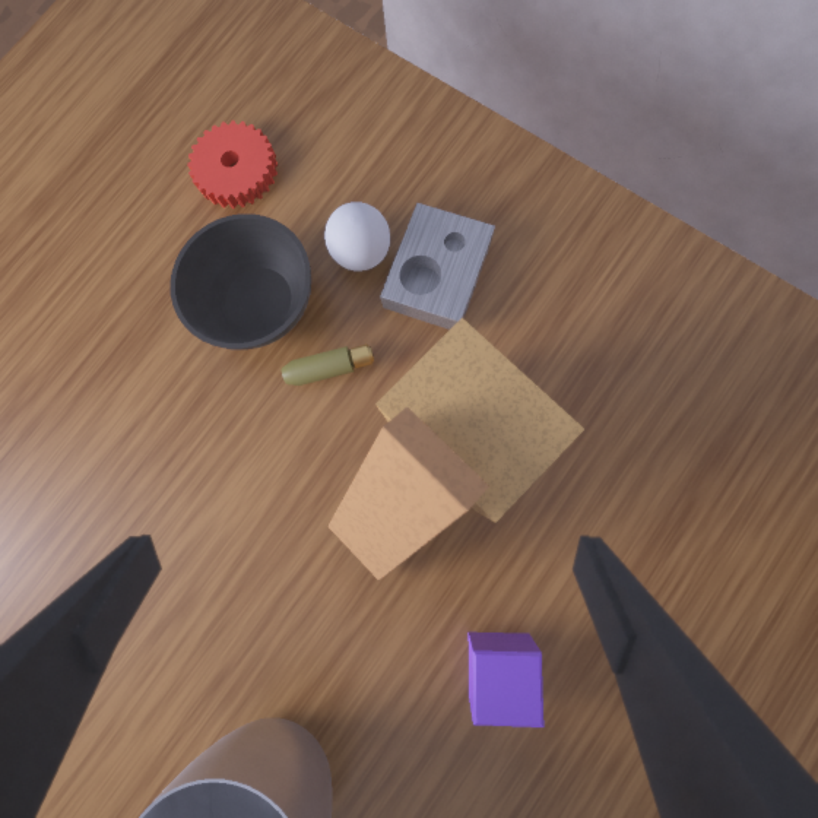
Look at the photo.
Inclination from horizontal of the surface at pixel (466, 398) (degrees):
0°
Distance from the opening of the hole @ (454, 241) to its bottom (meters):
0.008 m
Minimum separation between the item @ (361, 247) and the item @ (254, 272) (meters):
0.014 m
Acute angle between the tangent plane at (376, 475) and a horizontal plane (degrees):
60°
